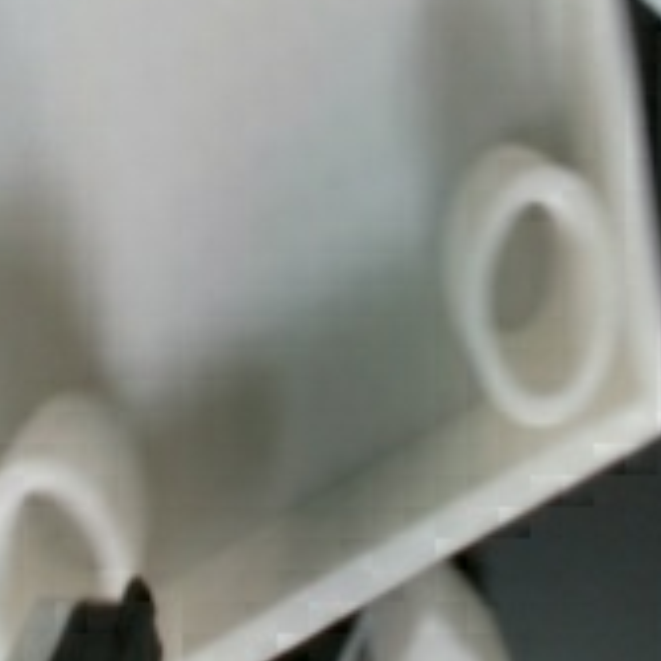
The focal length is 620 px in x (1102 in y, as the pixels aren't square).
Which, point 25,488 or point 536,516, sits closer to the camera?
point 25,488

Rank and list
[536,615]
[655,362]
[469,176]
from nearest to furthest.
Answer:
[655,362]
[469,176]
[536,615]

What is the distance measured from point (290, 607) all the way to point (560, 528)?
81mm

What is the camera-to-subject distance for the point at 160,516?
168 millimetres

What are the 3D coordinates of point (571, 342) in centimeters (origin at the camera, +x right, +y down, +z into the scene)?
(5.6, 0.2, 14.2)

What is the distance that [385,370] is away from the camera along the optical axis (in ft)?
0.54

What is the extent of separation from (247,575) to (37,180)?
0.240 ft

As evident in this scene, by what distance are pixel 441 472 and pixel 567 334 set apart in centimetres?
3.6

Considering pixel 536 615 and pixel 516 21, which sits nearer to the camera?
pixel 516 21

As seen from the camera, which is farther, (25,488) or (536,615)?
(536,615)

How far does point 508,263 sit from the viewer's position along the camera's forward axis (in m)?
0.16

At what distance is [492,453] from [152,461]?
0.09m

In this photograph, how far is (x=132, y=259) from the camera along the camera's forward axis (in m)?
0.16

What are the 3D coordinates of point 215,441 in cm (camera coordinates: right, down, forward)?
(-3.0, 1.6, 16.5)

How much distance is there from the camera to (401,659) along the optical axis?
0.488 ft

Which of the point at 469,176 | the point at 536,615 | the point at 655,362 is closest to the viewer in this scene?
the point at 655,362

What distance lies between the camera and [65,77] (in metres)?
0.15

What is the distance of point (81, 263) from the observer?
0.16 metres

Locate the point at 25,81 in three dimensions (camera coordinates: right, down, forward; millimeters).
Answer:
(-70, -33, 151)

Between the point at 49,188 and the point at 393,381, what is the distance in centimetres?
8.8

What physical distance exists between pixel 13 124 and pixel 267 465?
75mm

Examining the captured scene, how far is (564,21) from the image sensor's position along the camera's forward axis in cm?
14.5

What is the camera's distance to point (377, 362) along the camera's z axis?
16.3 centimetres
